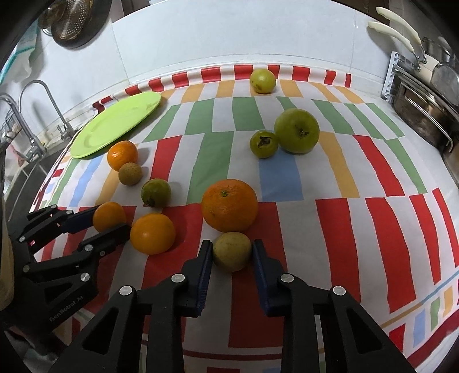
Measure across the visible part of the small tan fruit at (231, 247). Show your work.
Physical size ≈ 2.7 cm
Opposite edges: (231, 231), (233, 272)
Size in the image = sqrt((233 - 231)^2 + (272 - 231)^2) = 41 px
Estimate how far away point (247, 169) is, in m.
0.18
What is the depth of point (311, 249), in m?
0.12
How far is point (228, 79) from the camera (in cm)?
34.5
